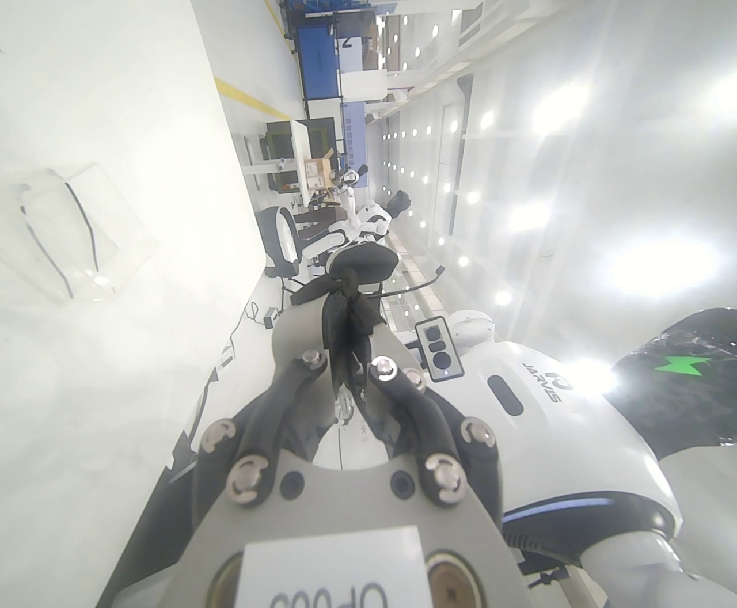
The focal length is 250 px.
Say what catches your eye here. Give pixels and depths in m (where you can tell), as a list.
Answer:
- packet (34, 242)
- thin dark strip (81, 211): 0.258 m

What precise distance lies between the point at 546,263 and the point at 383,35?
19.465ft

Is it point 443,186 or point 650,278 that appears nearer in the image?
point 650,278

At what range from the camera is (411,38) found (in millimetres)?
5606

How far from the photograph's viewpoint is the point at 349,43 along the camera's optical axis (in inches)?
203.50

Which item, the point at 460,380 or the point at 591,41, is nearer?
the point at 460,380

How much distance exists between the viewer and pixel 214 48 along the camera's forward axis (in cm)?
209.5

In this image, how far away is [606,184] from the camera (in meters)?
3.210

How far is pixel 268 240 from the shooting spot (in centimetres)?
240.3

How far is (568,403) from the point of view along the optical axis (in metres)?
0.349

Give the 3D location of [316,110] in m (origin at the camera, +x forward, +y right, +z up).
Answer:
(5.582, -0.818, 4.166)

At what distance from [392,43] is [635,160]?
5.439 meters

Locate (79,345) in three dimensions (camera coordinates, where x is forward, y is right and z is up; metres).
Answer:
(0.243, -0.260, -0.041)

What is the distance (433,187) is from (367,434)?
7.083m

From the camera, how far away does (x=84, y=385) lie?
0.244 meters

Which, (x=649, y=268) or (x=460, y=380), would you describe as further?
(x=649, y=268)

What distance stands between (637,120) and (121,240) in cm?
470.7

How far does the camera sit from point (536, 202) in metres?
4.073
